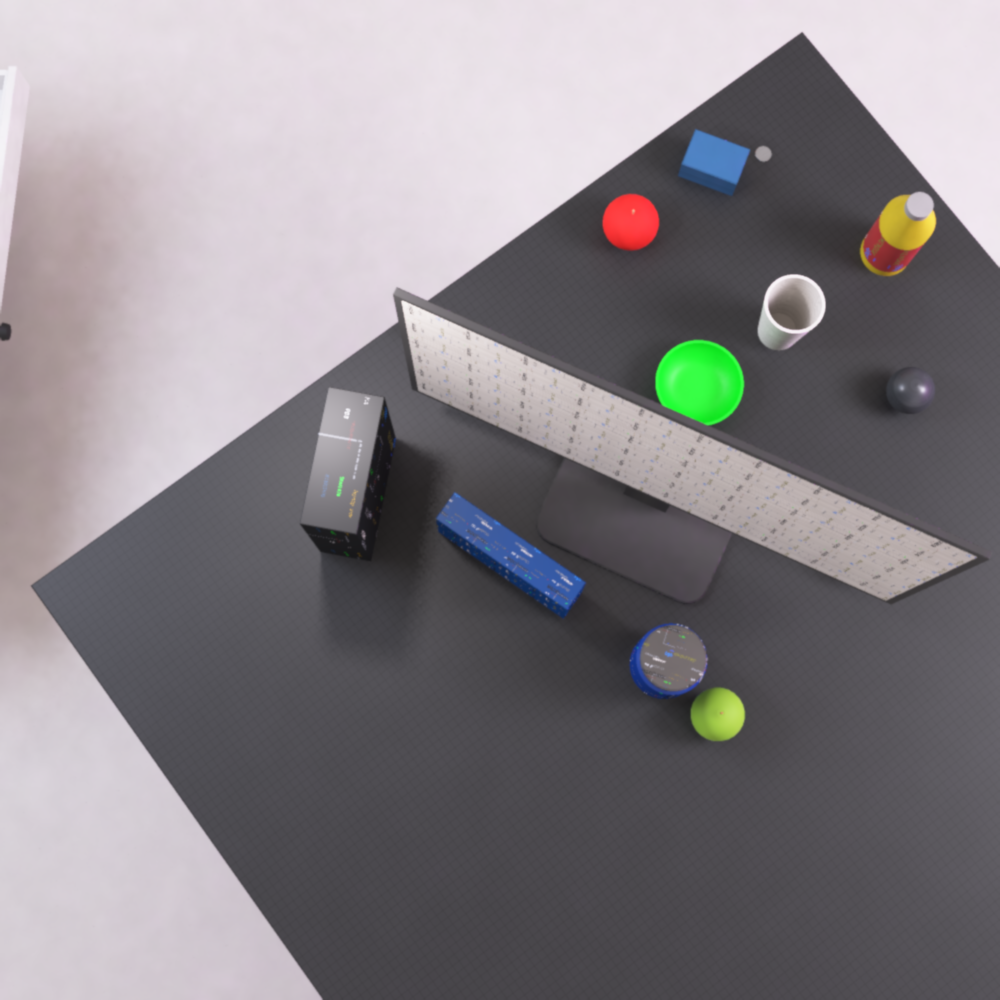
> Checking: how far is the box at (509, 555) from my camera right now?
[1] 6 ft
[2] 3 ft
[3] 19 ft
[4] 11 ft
1
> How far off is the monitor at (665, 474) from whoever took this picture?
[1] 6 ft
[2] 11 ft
1
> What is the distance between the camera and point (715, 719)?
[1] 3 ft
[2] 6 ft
2
